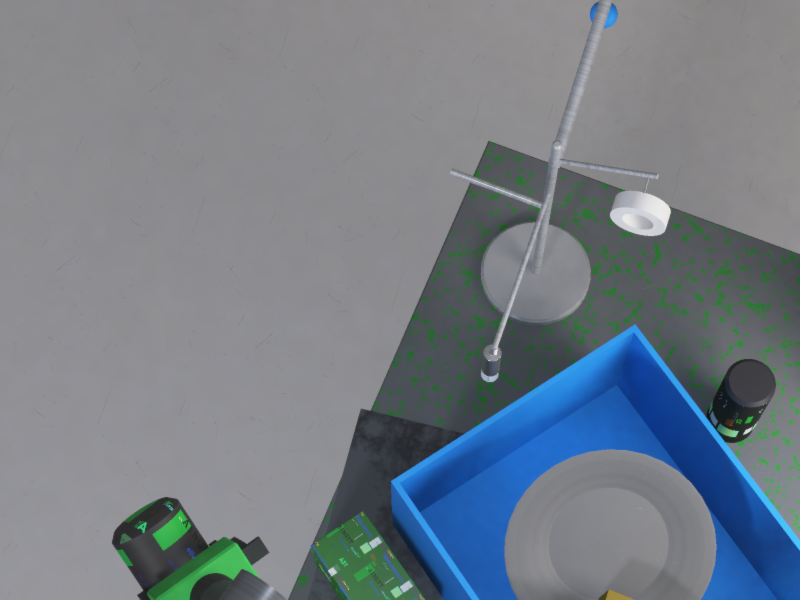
the plate seen at (610, 532) camera range	6 ft
camera-to-battery seen at (490, 364) distance	6 ft
the spot at (97, 12) depth value	10 ft
the can seen at (741, 399) distance to camera	6 ft
the spot at (672, 218) camera distance	7 ft
